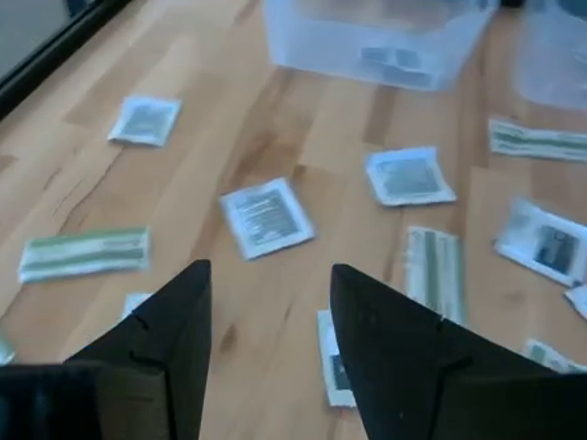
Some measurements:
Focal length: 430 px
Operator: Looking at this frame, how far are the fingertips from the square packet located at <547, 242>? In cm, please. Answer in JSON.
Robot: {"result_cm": 27.2}
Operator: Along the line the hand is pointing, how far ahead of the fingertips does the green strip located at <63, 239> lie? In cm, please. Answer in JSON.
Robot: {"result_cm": 18.5}
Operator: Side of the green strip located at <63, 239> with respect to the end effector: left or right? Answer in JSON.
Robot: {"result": "left"}
